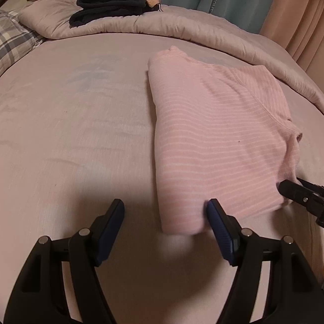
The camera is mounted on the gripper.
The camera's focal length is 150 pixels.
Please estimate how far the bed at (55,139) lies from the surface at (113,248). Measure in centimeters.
11.8 cm

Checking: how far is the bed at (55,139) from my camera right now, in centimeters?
12.9 cm

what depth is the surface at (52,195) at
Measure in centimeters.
10.3 cm

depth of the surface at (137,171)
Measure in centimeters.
12.6 cm

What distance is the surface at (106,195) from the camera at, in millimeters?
112 mm

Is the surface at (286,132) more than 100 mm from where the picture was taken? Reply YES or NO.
YES

